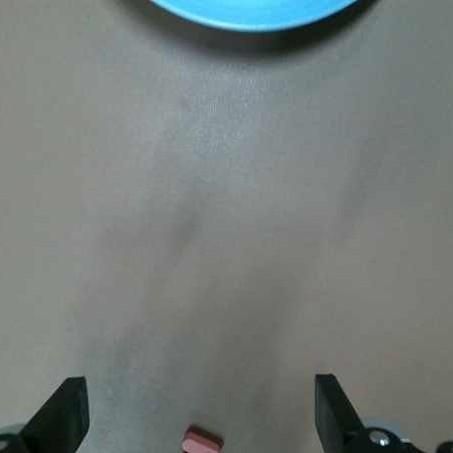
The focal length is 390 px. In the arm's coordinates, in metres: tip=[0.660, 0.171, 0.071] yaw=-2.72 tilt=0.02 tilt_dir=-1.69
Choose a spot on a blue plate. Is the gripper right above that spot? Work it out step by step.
Blue plate: pixel (241, 15)
Spot straight below the gripper: (207, 324)
Error right in the image ≈ 0.023 m
Error up in the image ≈ 0.175 m
Image right, in the arm's axes = (cos(yaw), sin(yaw)) = (cos(-2.72), sin(-2.72)) = (-0.912, -0.409)
Image up, in the arm's axes = (-sin(yaw), cos(yaw)) = (0.409, -0.912)
Move = error right · image right + error up · image up = 0.023 · (-0.912, -0.409) + 0.175 · (0.409, -0.912) = (0.051, -0.169) m
New position = tip + move = (0.660, 0.171) + (0.051, -0.169) = (0.711, 0.002) m
Length of the move = √(0.051² + (-0.169)²) = 0.177 m
Lined up (within 0.02 m)? 0.177 ≥ 0.02, so no
